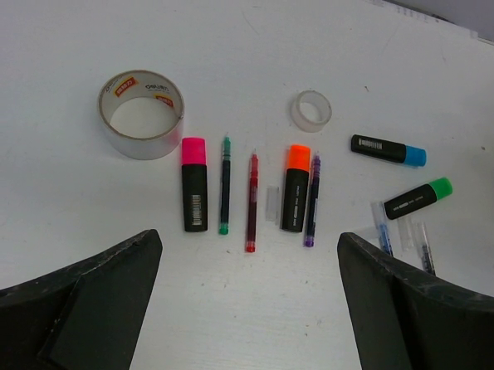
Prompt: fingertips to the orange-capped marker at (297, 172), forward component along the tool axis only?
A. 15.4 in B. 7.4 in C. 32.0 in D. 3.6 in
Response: B

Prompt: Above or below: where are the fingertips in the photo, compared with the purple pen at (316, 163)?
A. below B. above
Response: A

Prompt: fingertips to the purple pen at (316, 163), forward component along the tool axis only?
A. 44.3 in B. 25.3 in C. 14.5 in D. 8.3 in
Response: D

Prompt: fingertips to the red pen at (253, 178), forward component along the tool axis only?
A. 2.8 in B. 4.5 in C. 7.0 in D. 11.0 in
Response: C

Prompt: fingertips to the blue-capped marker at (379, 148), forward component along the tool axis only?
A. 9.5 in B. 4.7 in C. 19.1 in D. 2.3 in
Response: A

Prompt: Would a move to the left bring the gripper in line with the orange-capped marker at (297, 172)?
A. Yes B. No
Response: B

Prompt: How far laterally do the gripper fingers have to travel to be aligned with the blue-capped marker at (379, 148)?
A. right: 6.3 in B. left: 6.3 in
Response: A

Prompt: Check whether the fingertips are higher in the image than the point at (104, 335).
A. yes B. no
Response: A

